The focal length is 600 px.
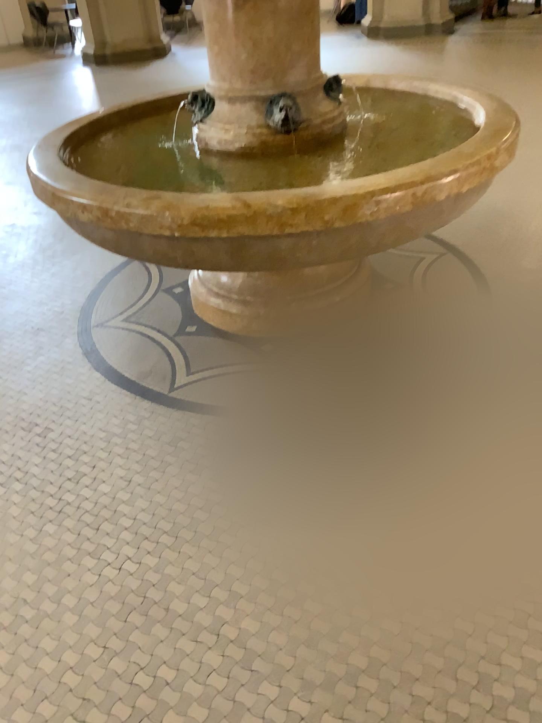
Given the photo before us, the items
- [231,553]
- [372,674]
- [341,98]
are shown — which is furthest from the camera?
[341,98]

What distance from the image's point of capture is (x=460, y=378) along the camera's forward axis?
2.30m

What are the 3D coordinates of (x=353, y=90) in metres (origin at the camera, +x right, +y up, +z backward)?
(0.41, 1.37, -3.06)

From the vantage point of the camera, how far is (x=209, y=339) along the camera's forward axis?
2676mm

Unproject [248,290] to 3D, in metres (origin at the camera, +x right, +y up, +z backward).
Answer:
(-0.10, 0.30, -2.63)

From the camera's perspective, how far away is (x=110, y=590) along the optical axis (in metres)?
1.64

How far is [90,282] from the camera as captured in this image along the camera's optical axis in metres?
3.23

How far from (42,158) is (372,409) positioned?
5.28 feet

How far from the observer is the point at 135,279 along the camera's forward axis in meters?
3.19

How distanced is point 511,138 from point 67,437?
1.93 meters

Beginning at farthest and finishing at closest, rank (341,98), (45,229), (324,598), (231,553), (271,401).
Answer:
(45,229)
(341,98)
(271,401)
(231,553)
(324,598)

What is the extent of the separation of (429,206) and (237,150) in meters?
0.82

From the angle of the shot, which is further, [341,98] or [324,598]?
[341,98]

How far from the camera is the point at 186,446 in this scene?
83.1 inches

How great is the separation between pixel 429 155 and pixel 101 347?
5.34 ft

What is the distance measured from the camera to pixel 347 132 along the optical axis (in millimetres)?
2541

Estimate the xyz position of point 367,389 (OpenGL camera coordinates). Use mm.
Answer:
(362, -116, -2287)

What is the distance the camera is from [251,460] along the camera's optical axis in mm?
2031

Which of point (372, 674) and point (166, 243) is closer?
point (372, 674)

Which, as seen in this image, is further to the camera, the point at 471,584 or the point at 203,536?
the point at 203,536

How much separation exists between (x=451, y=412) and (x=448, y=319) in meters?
0.64

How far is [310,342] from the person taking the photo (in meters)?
2.61

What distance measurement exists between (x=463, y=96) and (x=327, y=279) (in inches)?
40.3
